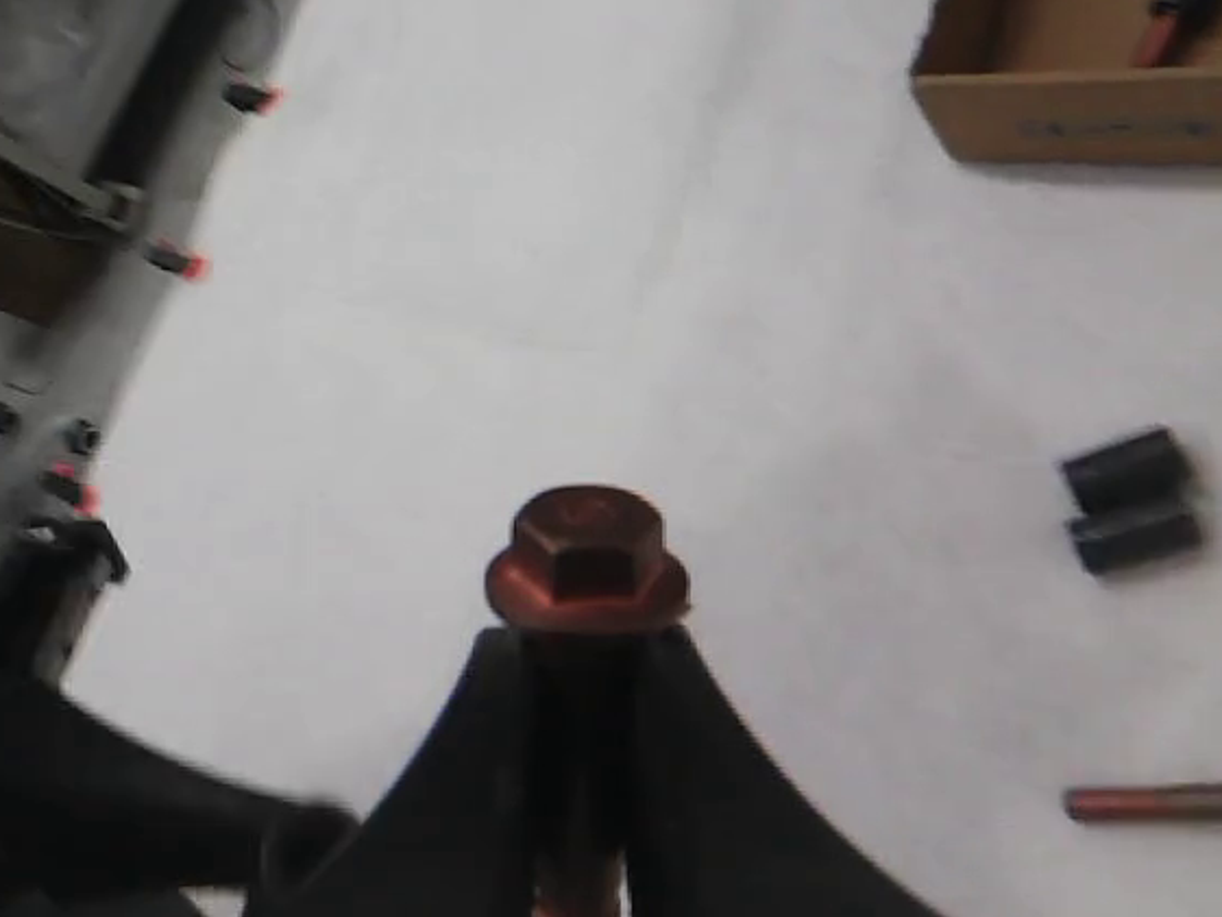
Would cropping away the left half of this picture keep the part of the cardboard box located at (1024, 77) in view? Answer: yes
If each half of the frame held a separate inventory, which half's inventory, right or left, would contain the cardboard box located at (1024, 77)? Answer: right
